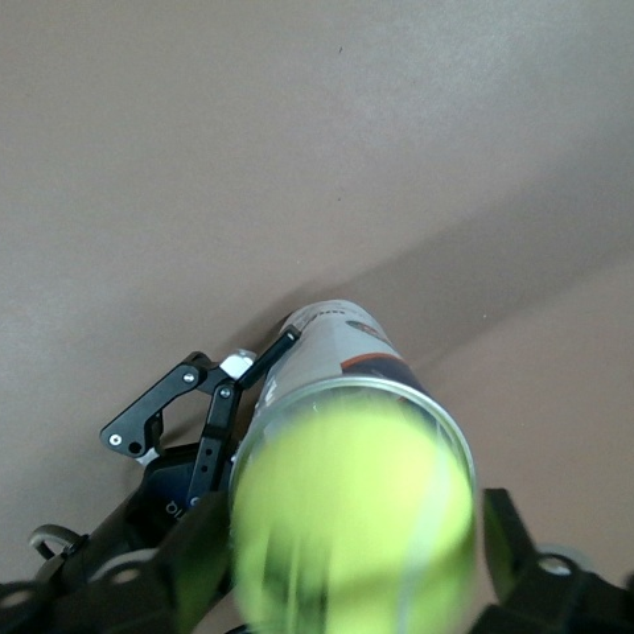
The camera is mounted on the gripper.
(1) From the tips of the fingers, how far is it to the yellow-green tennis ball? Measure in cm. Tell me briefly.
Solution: It's 3.7 cm.
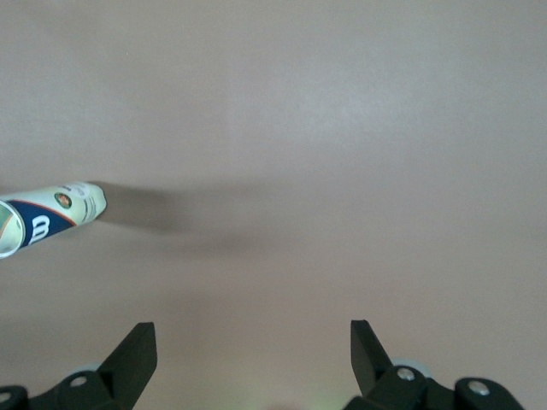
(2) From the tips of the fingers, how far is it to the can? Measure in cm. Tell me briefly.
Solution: It's 40.5 cm.
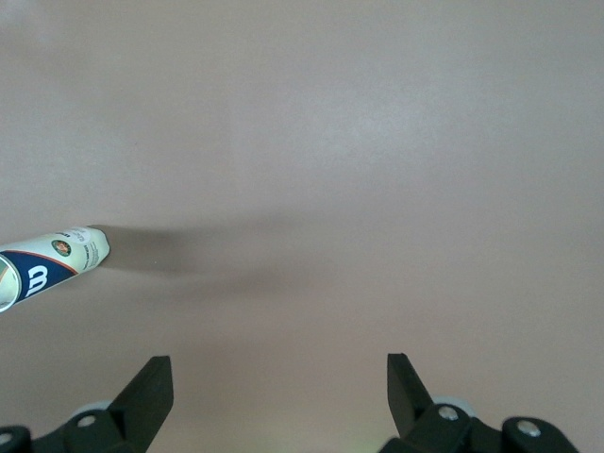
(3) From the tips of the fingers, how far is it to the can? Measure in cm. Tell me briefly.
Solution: It's 43.9 cm.
